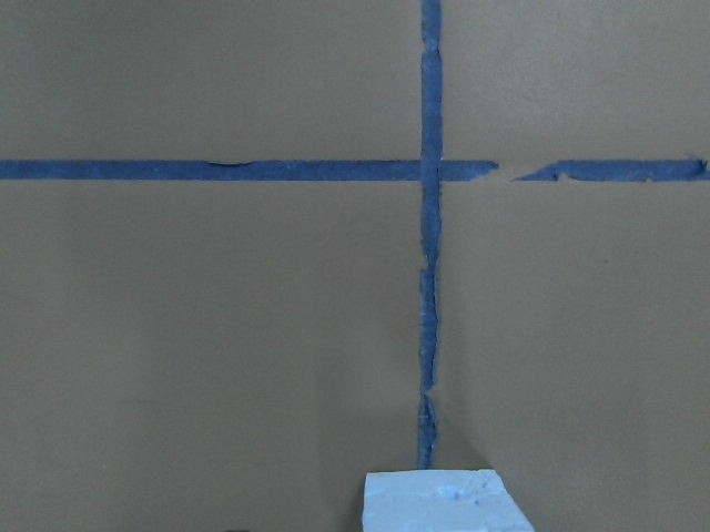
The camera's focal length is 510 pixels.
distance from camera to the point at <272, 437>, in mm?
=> 226mm
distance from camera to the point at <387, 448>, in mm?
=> 224mm
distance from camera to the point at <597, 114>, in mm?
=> 223mm
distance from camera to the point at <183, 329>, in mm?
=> 227mm
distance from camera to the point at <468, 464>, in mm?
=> 223mm
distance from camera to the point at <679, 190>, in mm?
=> 221mm
